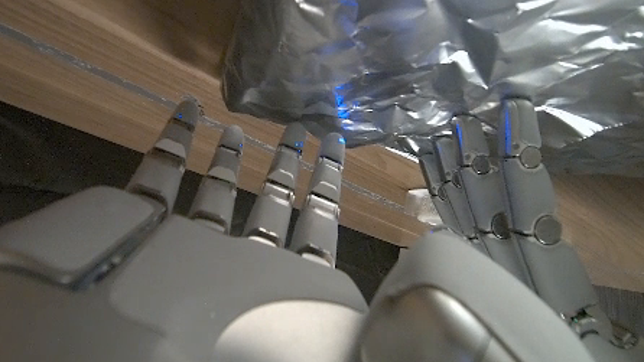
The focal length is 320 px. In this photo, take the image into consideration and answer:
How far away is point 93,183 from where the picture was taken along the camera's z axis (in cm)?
41.0

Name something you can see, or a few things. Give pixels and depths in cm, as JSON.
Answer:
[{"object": "lifted foil", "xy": [467, 23], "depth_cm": 11.7}]

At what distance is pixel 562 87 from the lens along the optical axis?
150 mm

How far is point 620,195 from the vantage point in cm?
24.8

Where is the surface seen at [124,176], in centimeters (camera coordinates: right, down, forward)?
(-28.7, -0.6, 43.6)

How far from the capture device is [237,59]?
15.2cm

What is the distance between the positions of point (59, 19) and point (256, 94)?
0.124m

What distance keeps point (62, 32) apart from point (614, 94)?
0.288 meters

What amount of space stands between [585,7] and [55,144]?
522mm

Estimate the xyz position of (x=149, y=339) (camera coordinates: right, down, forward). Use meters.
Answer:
(-0.027, 0.023, 0.049)

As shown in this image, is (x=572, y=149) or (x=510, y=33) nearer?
(x=510, y=33)

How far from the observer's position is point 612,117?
16.4 centimetres

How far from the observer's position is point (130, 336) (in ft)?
0.157

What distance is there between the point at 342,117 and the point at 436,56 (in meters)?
0.060

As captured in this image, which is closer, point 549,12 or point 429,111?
point 549,12

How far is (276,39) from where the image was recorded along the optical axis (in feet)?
0.413

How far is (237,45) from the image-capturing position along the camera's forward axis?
14.5 cm

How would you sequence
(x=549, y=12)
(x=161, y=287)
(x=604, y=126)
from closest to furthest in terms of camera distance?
(x=161, y=287) → (x=549, y=12) → (x=604, y=126)
